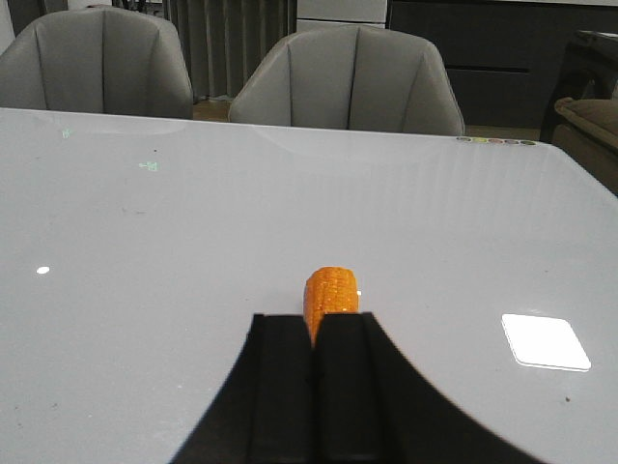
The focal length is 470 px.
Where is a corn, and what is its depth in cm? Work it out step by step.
Pixel: (331, 292)
Endpoints: (303, 306), (357, 301)
Span in the image = sqrt((357 - 303)^2 + (306 - 301)^2) = 54 px
Physical span ≈ 4.1 cm
Distance = focal length * physical span / span in the image = 470 * 4.1 / 54 = 35.7 cm
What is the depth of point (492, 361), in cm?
35.9
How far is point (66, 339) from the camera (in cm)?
36.2
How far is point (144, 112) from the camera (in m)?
1.163
